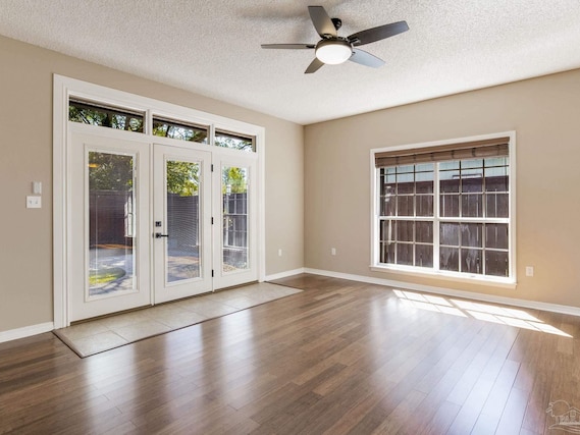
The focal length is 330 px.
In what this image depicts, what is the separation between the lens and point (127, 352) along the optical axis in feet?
9.52

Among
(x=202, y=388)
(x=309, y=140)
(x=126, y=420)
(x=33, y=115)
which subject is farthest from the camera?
(x=309, y=140)

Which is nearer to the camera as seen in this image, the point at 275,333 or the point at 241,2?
the point at 241,2

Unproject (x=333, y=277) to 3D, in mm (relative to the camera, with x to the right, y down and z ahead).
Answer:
(805, 1116, 6197)

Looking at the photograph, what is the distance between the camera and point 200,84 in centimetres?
437

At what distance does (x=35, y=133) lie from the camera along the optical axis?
329cm

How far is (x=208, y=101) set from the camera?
4881 millimetres

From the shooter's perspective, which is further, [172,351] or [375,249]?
[375,249]

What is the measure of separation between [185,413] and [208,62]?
3.44 m

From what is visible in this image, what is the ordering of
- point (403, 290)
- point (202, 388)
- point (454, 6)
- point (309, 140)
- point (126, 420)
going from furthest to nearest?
point (309, 140)
point (403, 290)
point (454, 6)
point (202, 388)
point (126, 420)

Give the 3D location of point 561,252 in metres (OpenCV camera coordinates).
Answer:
(3.30, 0.42, 4.19)

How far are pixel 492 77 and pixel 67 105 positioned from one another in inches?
199

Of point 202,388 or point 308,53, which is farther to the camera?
point 308,53

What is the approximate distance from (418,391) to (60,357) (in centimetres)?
293

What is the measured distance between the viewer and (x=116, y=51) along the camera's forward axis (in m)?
3.44

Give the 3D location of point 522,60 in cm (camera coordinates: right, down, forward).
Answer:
(258, -175, 380)

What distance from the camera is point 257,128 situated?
18.6ft

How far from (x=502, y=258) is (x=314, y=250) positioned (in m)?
3.08

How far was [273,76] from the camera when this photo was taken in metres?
4.16

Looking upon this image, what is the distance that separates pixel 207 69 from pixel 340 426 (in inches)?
150

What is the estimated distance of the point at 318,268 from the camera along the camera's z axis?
21.4 feet

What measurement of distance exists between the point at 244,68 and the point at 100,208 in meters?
2.36

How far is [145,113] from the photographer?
421 centimetres
